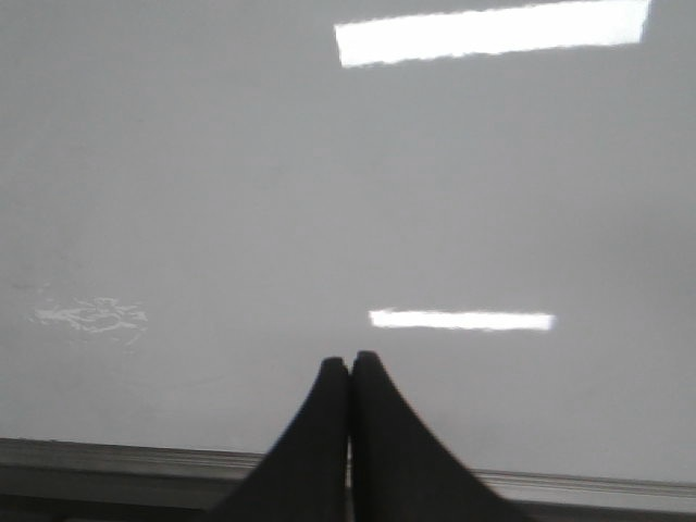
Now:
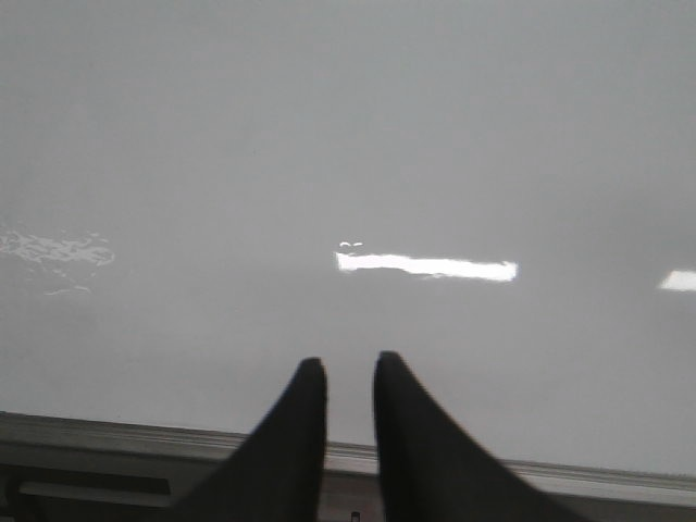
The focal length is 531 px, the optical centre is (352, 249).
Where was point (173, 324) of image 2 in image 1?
[211, 351]
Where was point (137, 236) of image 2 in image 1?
[178, 270]
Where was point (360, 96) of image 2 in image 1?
[377, 134]
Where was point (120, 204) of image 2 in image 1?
[163, 242]
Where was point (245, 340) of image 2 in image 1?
[277, 364]
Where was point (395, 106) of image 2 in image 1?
[409, 141]
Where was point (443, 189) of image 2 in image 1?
[458, 214]
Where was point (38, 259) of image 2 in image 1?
[90, 295]
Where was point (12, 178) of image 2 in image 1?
[68, 224]
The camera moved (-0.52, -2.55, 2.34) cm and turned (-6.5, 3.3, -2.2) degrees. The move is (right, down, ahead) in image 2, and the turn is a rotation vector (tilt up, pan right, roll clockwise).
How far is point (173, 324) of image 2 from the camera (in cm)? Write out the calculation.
Same point in image 1: (211, 351)
Lens distortion: small
With the camera's turn undone = (211, 351) rotated by (6.5, -3.3, 2.2) degrees = (177, 285)
Parallax in y = 285 - 324 = -39 px
Pixels from centre = 285 - 249 = 36 px
Depth = (focal length * move down - pixels from centre * move ahead) / parallax = (531 * (-2.55) - 36 * 2.34) / (-39) = (-1354.05 - 84.24) / (-39) = -1438.29 / (-39) = 36.9 cm
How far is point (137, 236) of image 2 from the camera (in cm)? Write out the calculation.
Same point in image 1: (178, 270)
Lens distortion: small
With the camera's turn undone = (178, 270) rotated by (6.5, -3.3, 2.2) degrees = (143, 202)
Parallax in y = 202 - 236 = -34 px
Pixels from centre = 202 - 249 = -47 px
Depth = (focal length * move down - pixels from centre * move ahead) / parallax = (531 * (-2.55) - (-47) * 2.34) / (-34) = (-1354.05 - (-109.98)) / (-34) = -1244.07 / (-34) = 36.6 cm
